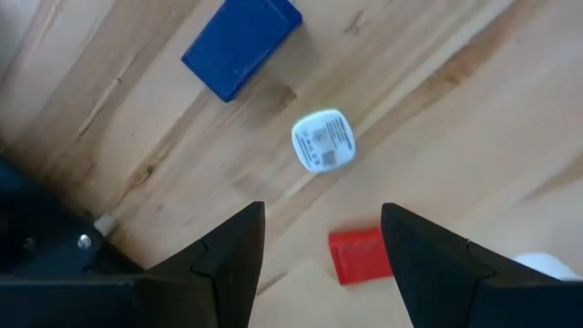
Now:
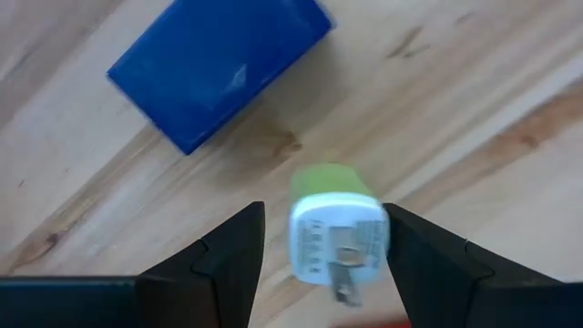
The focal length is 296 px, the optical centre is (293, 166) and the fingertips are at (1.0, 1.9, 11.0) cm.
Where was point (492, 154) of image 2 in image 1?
[428, 91]
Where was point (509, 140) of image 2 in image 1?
[438, 80]
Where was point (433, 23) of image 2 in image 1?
[369, 7]
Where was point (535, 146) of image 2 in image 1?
[457, 83]
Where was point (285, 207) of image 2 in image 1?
[289, 137]
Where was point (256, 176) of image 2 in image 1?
[270, 118]
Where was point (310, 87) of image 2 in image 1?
[297, 57]
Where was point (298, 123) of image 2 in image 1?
[292, 80]
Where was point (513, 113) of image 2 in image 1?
[437, 61]
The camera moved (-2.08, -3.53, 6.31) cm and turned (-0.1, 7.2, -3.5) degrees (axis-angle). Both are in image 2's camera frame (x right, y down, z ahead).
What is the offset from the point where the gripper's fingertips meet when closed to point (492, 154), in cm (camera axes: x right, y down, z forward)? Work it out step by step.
In image 1: (428, 91)
Lens distortion: small
Without the rotation = (428, 91) rotated by (0.1, -7.2, 3.5) degrees = (389, 101)
Parallax in x = 389 − 492 = -103 px
Pixels from centre = 389 − 293 = 96 px
Depth = (focal length × move right − pixels from centre × move ahead) ÷ parallax = (296 × (-2.08) − 96 × 6.31) ÷ (-103) = (-615.68 − 605.76) ÷ (-103) = -1221.44 ÷ (-103) = 11.9 cm
Right of the camera = (x − centre x) × depth ÷ focal length = (492 − 293) × 11.9 ÷ 296 = 8.0 cm
Down from the camera = (y − centre y) × depth ÷ focal length = (154 − 166) × 11.9 ÷ 296 = -0.5 cm
From the fingertips = (right, down, depth) − fingertips = (8.0, -0.5, 11.9) − (1.0, 1.9, 11.0) = (7.0, -2.4, 0.9) cm
Would closing now pinch that exact spot? no
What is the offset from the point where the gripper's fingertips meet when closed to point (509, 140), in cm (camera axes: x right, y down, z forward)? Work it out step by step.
In image 1: (438, 80)
Lens distortion: small
Without the rotation = (438, 80) rotated by (0.1, -7.2, 3.5) degrees = (399, 91)
Parallax in x = 399 − 509 = -110 px
Pixels from centre = 399 − 293 = 106 px
Depth = (focal length × move right − pixels from centre × move ahead) ÷ parallax = (296 × (-2.08) − 106 × 6.31) ÷ (-110) = (-615.68 − 668.86) ÷ (-110) = -1284.54 ÷ (-110) = 11.7 cm
Right of the camera = (x − centre x) × depth ÷ focal length = (509 − 293) × 11.7 ÷ 296 = 8.5 cm
Down from the camera = (y − centre y) × depth ÷ focal length = (140 − 166) × 11.7 ÷ 296 = -1.0 cm
From the fingertips = (right, down, depth) − fingertips = (8.5, -1.0, 11.7) − (1.0, 1.9, 11.0) = (7.5, -2.9, 0.7) cm
Would closing now pinch that exact spot? no
